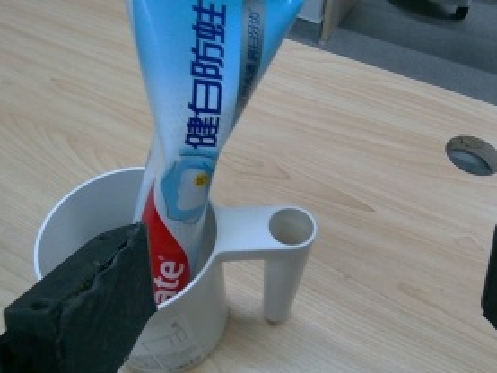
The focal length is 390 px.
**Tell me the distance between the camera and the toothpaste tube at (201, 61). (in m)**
About 0.114 metres

